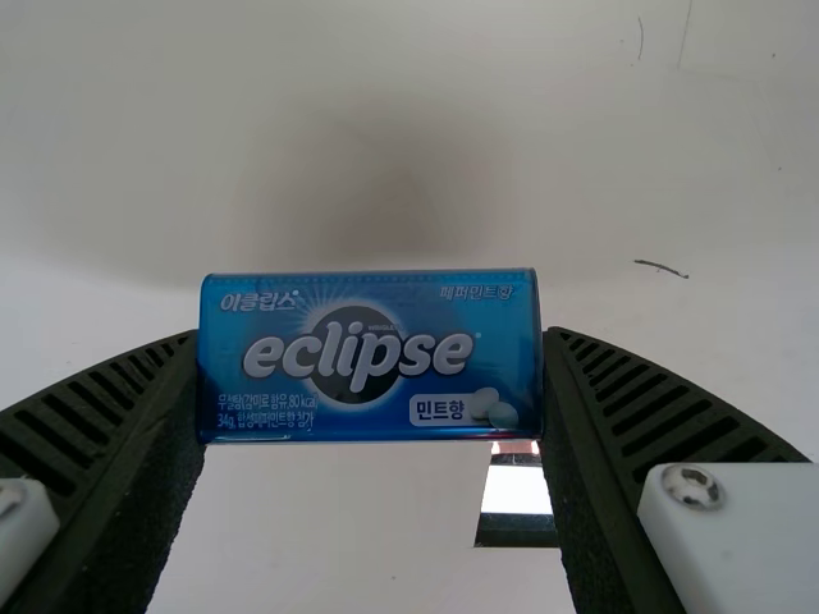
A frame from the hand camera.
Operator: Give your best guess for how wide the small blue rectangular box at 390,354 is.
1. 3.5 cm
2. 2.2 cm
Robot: 1.
